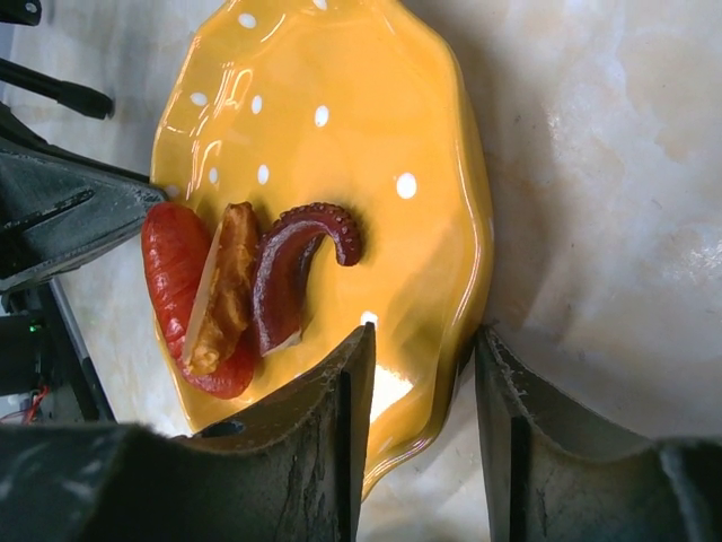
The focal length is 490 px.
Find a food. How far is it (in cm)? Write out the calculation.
Position in the image: (219, 322)
Edge pixels: (205, 374), (250, 206)
Size in pixels = √((250 - 205)² + (374 - 206)²) = 174 px
Actual size ≈ 6.8 cm
Distance from the camera = focal length × actual size / size in pixels = 490 × 6.8 / 174 = 19.1 cm
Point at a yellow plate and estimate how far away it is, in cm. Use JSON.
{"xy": [318, 113], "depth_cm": 18.1}
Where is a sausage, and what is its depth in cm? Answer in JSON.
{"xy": [175, 237], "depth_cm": 20.8}
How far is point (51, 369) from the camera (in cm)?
38.0
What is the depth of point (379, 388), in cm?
16.8
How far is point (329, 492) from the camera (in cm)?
9.0
